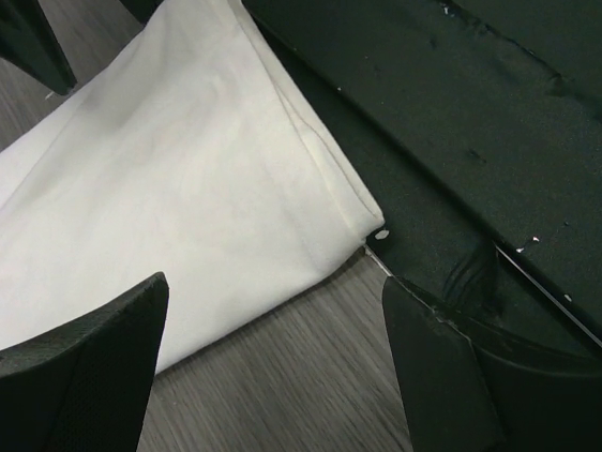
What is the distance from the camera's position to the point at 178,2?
0.755ft

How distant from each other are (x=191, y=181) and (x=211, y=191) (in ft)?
0.048

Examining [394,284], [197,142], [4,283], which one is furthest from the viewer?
[4,283]

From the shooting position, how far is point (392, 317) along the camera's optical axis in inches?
5.39

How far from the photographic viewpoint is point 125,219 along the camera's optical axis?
22.3 cm

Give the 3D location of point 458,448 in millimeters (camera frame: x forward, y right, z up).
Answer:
(87, 33, -46)

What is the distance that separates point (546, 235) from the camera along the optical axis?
0.154m

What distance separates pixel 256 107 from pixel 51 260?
0.149 m

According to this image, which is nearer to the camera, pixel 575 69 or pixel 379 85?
pixel 575 69

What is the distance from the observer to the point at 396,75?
192 mm

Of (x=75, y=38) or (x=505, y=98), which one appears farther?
(x=75, y=38)

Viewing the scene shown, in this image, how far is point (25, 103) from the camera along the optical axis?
298 millimetres

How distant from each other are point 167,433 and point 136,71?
0.203m

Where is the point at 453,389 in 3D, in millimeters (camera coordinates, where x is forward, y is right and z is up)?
(89, 32, -35)

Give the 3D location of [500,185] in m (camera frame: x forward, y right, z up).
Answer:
(0.164, 0.077, 0.015)

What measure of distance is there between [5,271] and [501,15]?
295 millimetres

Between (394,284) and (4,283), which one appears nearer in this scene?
(394,284)

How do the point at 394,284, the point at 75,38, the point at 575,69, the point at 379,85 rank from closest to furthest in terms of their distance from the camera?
the point at 394,284
the point at 575,69
the point at 379,85
the point at 75,38

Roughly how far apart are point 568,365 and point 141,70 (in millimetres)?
255

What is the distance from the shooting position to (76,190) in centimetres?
24.4

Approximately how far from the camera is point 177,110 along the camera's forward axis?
0.230 metres

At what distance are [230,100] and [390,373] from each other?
148mm

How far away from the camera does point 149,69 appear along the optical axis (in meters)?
0.246
